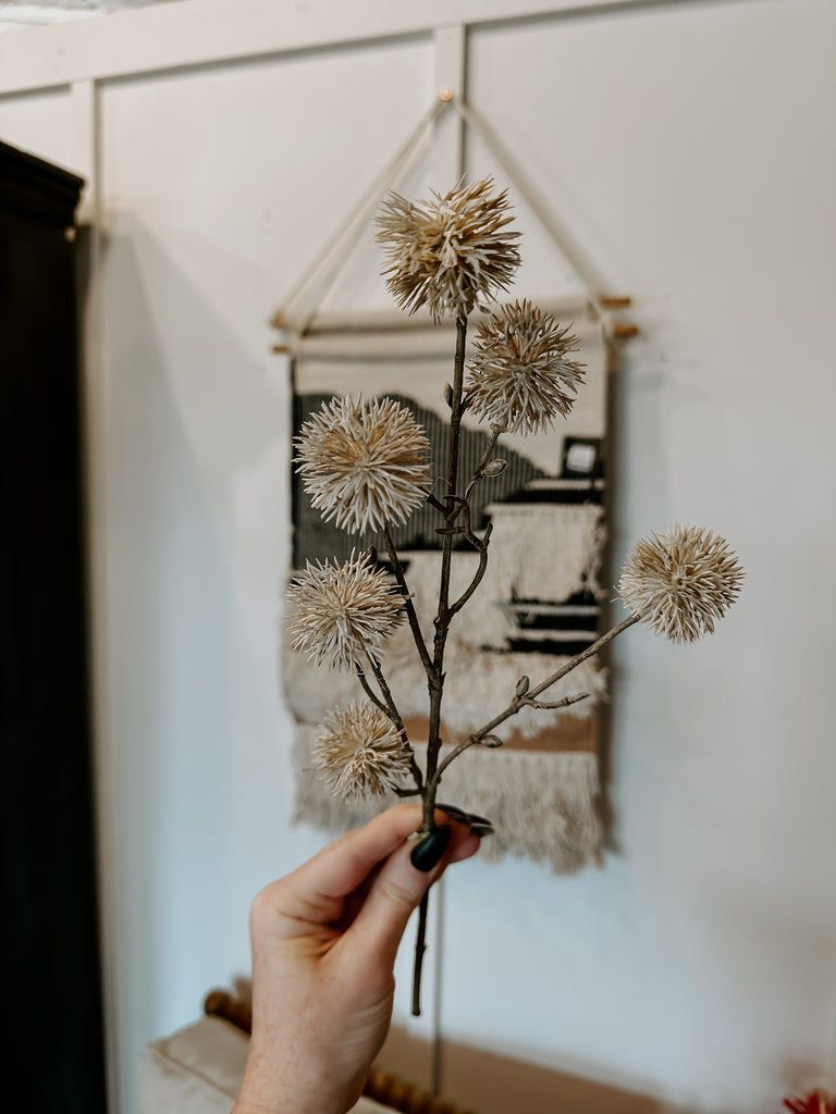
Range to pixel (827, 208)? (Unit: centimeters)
85.1
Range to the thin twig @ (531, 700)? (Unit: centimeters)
49.6
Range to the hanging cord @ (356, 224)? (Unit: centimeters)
97.1
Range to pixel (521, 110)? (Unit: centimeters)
91.4
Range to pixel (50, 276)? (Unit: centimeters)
102.8
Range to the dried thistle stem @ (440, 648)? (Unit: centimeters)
50.3
